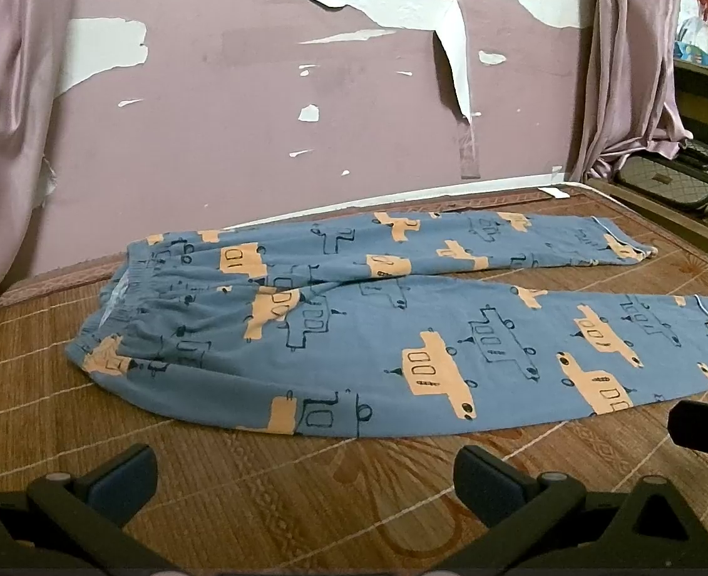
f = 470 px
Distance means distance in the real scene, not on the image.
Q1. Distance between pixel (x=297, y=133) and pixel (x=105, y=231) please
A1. 10.2 inches

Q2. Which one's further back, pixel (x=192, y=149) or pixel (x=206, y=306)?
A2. pixel (x=192, y=149)

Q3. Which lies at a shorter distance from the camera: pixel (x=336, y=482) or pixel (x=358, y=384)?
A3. pixel (x=336, y=482)

